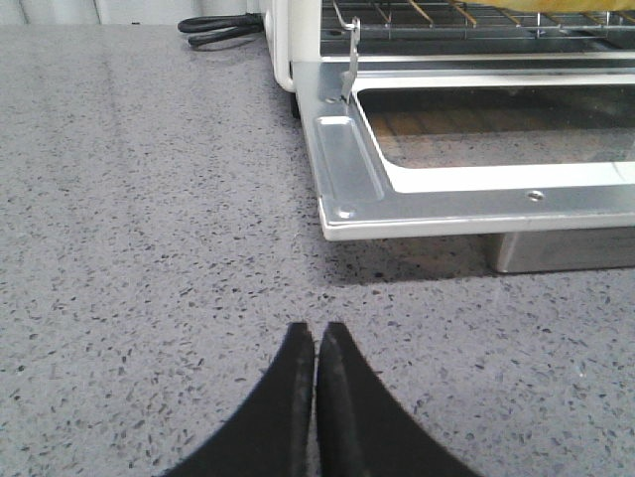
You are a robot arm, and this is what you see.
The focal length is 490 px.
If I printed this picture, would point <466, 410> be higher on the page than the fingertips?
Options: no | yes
no
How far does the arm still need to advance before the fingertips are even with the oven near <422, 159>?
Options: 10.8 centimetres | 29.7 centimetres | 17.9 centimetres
17.9 centimetres
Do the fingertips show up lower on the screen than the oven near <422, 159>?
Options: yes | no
yes
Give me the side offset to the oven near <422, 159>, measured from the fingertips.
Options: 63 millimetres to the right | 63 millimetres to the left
63 millimetres to the right
